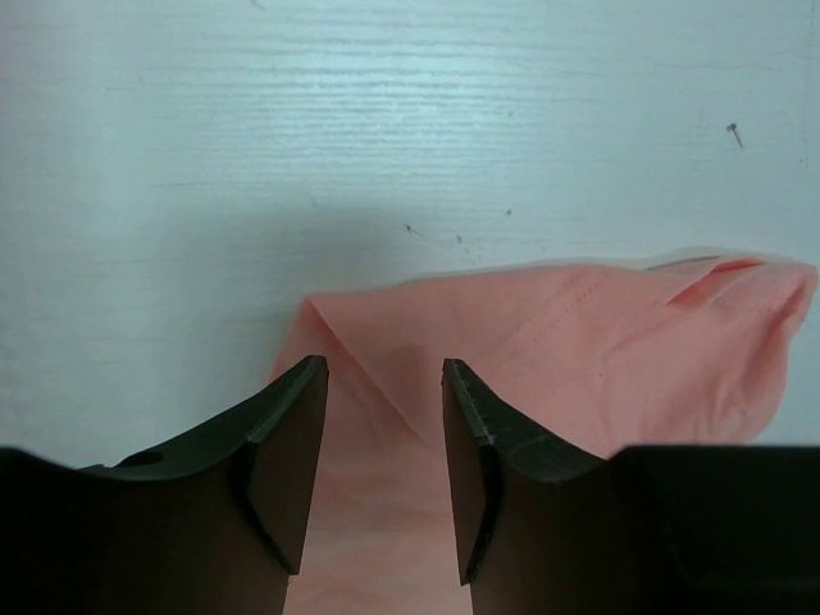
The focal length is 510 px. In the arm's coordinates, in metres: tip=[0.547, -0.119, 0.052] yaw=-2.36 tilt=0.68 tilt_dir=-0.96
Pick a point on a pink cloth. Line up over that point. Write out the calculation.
Pink cloth: at (619, 358)
Going straight down, the gripper lands at: (373, 338)
Gap right in the image ~ 0.095 m
Gap up in the image ~ -0.010 m
Image right, in the arm's axes = (cos(yaw), sin(yaw)) = (cos(-2.36), sin(-2.36)) = (-0.710, -0.704)
Image up, in the arm's axes = (-sin(yaw), cos(yaw)) = (0.704, -0.710)
Move = gap right * image right + gap up * image up = 0.095 * (-0.710, -0.704) + (-0.010) * (0.704, -0.710) = (-0.074, -0.060) m
Goal = tip + move = (0.547, -0.119) + (-0.074, -0.060) = (0.473, -0.179) m
Length of the move = sqrt((-0.074)**2 + (-0.060)**2) = 0.095 m
Lined up already (within 0.02 m)? 0.095 >= 0.02, so no
